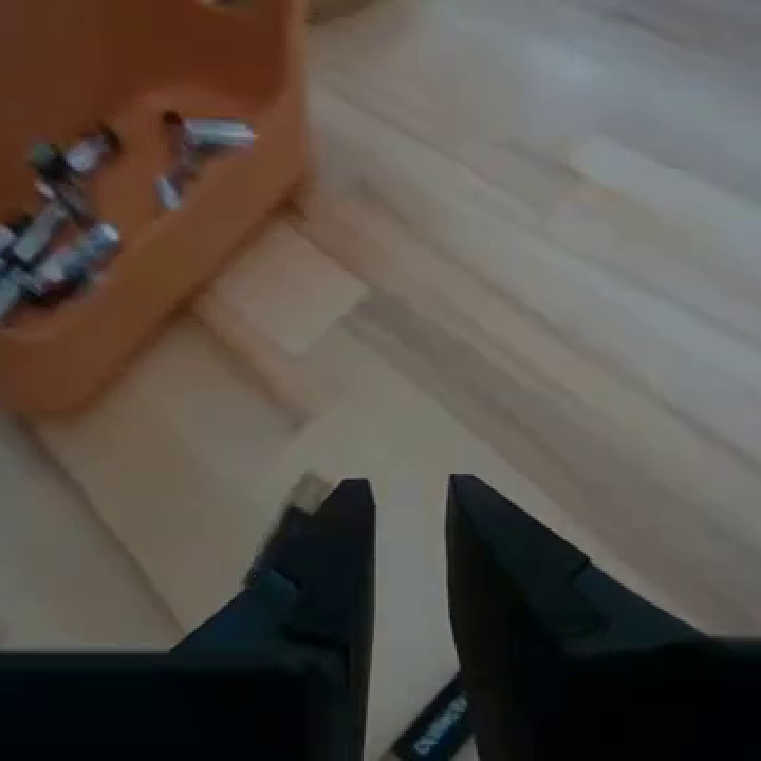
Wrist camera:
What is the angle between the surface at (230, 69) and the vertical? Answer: 9 deg
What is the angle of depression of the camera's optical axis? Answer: 59 deg
